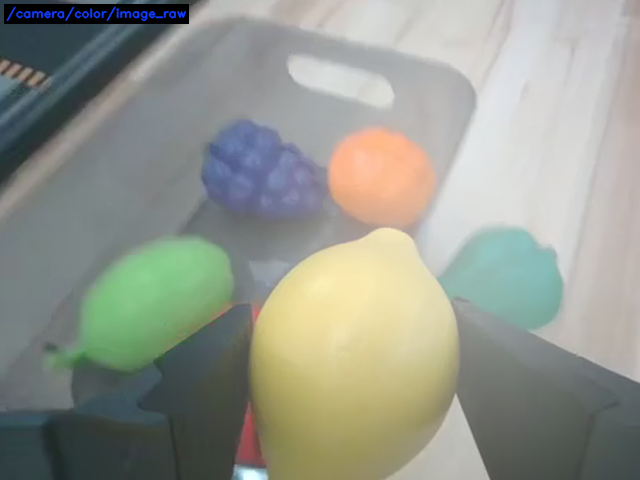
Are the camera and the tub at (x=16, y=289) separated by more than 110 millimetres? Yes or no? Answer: Yes.
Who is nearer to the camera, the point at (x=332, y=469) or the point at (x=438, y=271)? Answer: The point at (x=332, y=469).
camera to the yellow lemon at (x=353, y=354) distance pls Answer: Roughly 81 millimetres.
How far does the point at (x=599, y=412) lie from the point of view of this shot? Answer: Roughly 59 millimetres.
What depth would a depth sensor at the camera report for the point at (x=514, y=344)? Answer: Roughly 80 millimetres.
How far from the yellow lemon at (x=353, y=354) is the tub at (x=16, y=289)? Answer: Roughly 232 millimetres.
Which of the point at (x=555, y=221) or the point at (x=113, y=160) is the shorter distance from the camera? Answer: The point at (x=555, y=221).
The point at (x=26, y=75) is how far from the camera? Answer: Roughly 1769 millimetres.
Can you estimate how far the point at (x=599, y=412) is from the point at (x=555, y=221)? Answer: Roughly 211 millimetres.
